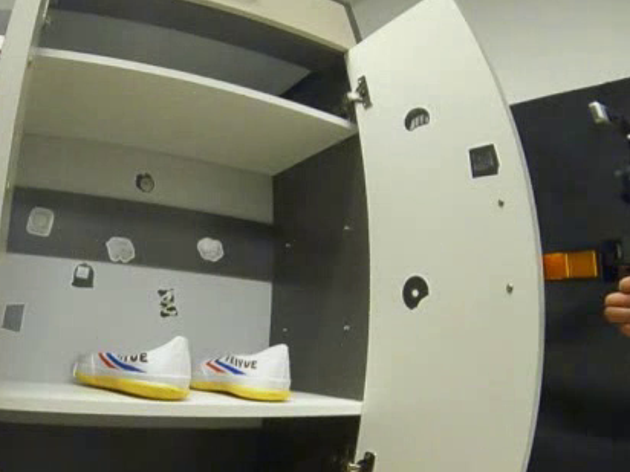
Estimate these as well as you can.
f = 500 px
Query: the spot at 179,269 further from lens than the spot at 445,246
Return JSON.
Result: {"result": true}
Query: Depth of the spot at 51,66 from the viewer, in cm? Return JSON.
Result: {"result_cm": 52.3}
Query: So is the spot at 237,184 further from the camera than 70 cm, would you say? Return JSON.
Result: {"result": true}
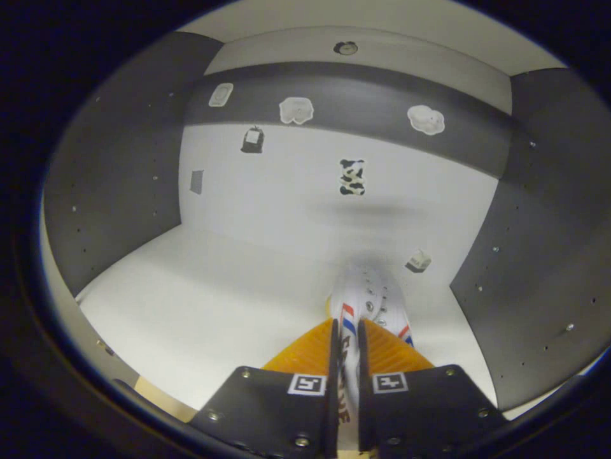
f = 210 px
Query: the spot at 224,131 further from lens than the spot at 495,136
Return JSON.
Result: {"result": true}
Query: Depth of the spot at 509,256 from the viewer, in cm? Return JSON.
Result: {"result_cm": 13.3}
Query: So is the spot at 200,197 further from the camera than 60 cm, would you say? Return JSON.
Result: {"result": false}
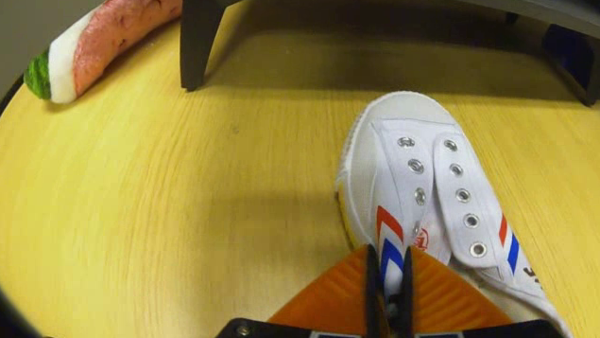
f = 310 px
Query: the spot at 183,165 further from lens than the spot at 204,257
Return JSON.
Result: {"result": true}
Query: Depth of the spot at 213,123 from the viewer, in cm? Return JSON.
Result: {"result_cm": 23.2}
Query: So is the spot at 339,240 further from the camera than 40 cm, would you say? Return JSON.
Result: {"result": false}
